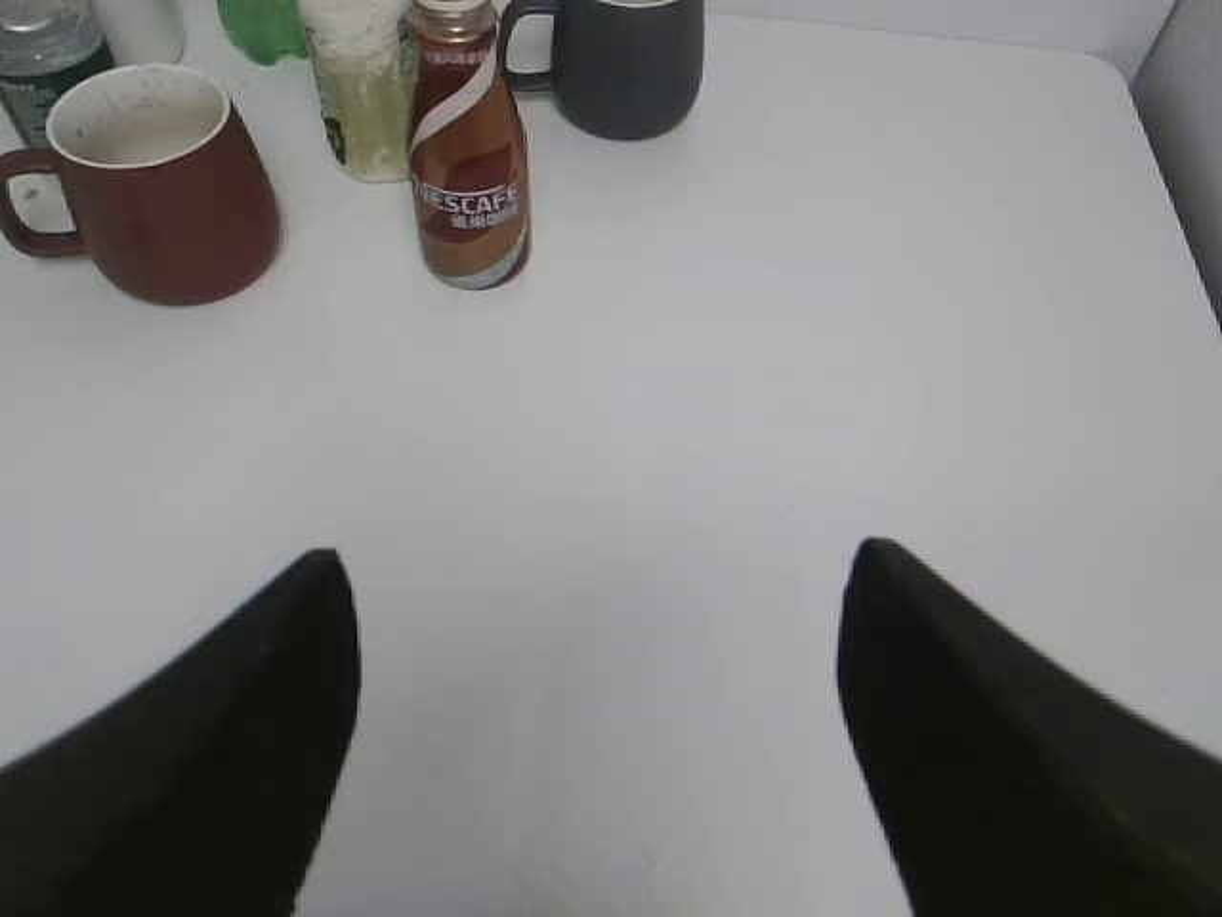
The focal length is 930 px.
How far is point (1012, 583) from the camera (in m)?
0.388
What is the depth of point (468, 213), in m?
0.431
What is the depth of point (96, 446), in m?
0.410
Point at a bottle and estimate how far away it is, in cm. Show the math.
Position in the image: (468, 138)
Edges: (410, 147), (524, 140)
Size in the image = sqrt((524 - 410)^2 + (147 - 140)^2) = 114 px
Real size ≈ 5.1 cm
Distance = focal length * real size / size in the image = 930 * 5.1 / 114 = 41.6 cm
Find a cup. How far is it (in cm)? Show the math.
Position in the image: (188, 230)
Edges: (140, 65), (140, 297)
Size in the image = 297 - 65 = 232 px
Real size ≈ 10.6 cm
Distance = focal length * real size / size in the image = 930 * 10.6 / 232 = 42.5 cm
